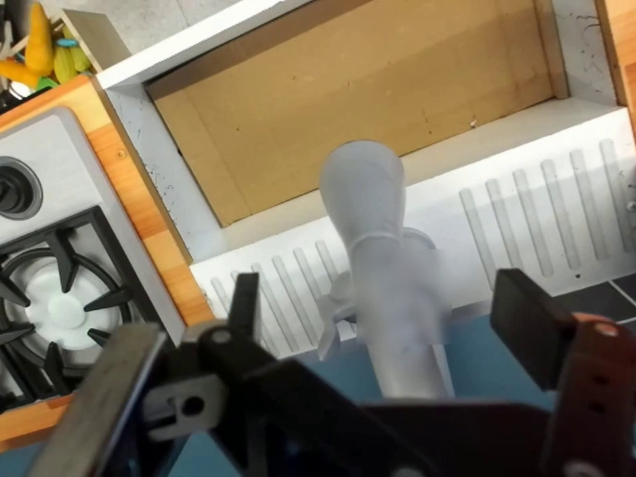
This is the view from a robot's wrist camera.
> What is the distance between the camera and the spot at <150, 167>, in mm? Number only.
388
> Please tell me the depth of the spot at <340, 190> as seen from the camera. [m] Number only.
0.193
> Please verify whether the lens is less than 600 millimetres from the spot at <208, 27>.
yep
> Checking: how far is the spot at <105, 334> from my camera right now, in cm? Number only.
38.2
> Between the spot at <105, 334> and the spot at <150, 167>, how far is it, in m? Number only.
0.139
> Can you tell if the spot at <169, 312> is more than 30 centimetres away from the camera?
yep
